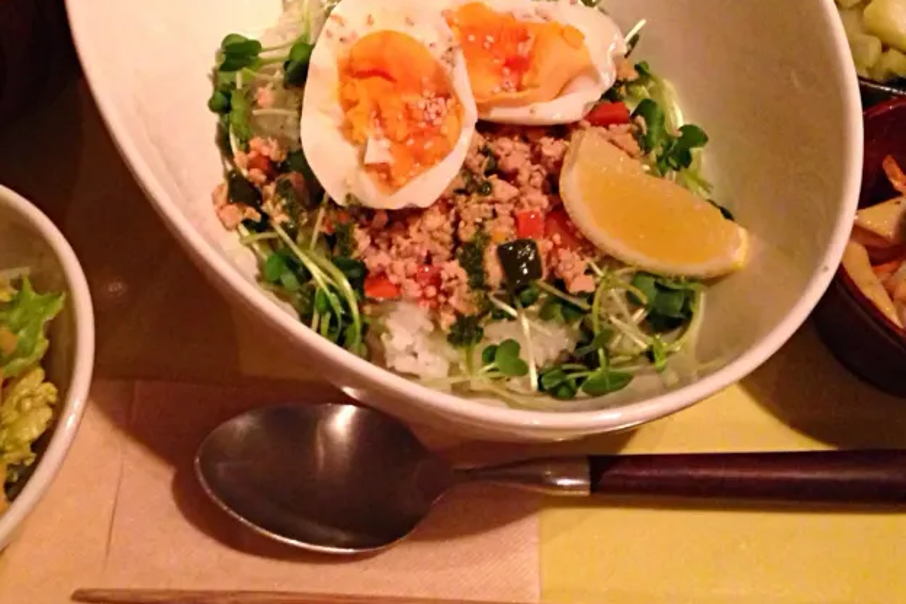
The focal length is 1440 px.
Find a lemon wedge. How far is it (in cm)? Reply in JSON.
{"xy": [646, 214], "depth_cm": 37.1}
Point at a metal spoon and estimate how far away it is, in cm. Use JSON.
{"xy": [404, 479], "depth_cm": 35.6}
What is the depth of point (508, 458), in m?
0.364
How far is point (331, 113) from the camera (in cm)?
38.1
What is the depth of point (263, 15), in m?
0.425
